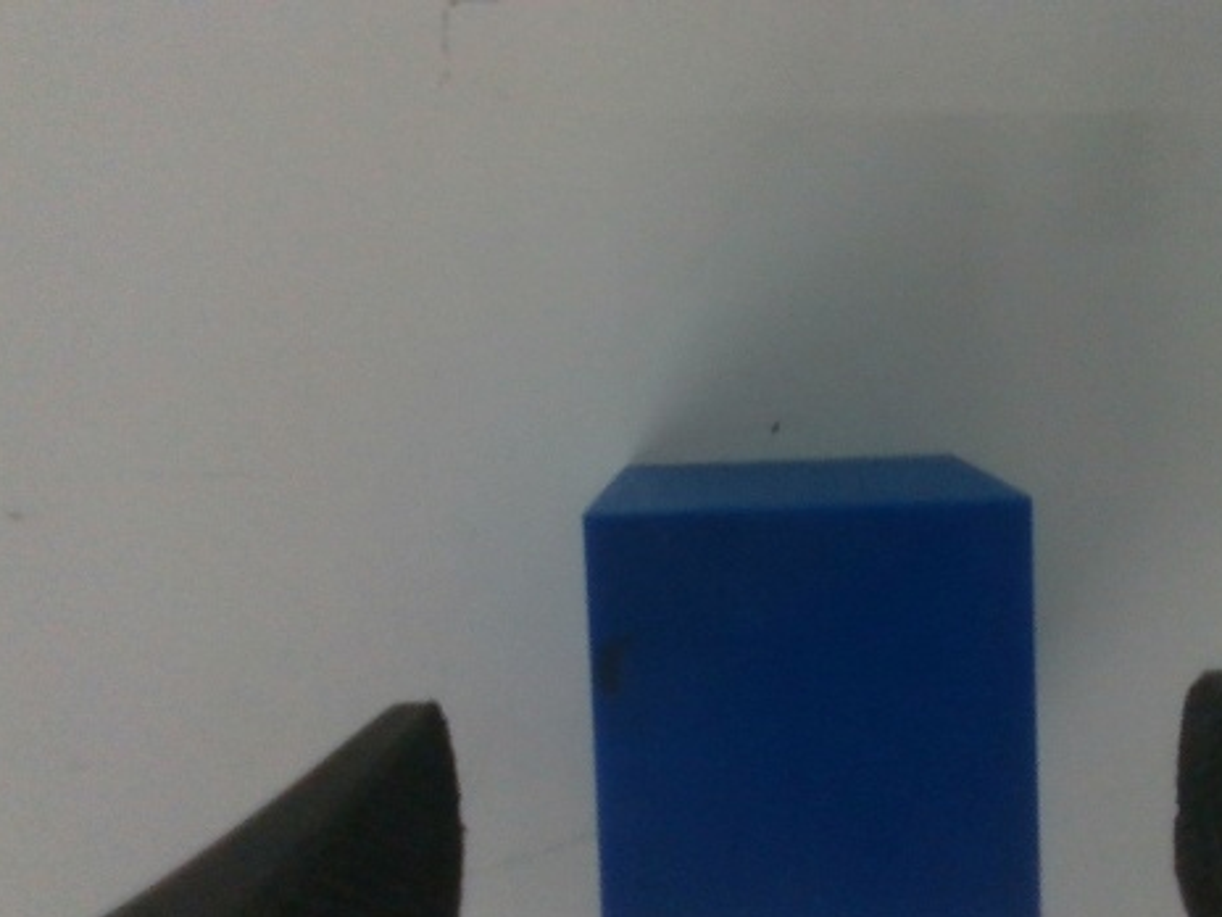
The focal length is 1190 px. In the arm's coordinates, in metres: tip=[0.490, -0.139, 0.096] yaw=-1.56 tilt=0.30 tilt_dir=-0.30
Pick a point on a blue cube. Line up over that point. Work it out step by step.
Blue cube: pixel (812, 583)
Going straight down, the gripper lands at: (814, 736)
Offset right in the picture ≈ 0.000 m
Offset up in the picture ≈ 0.018 m
Picture right, in the arm's axes = (cos(yaw), sin(yaw)) = (cos(-1.56), sin(-1.56)) = (0.011, -1.000)
Picture up, in the arm's axes = (-sin(yaw), cos(yaw)) = (1.000, 0.011)
Move = offset right · picture right + offset up · picture up = 0.000 · (0.011, -1.000) + 0.018 · (1.000, 0.011) = (0.018, 0.000) m
New position = tip + move = (0.490, -0.139) + (0.018, 0.000) = (0.508, -0.139) m
Length of the move = √(0.018² + 0.000²) = 0.018 m
Lined up before the move (within 0.02 m)? 0.018 < 0.02, so yes
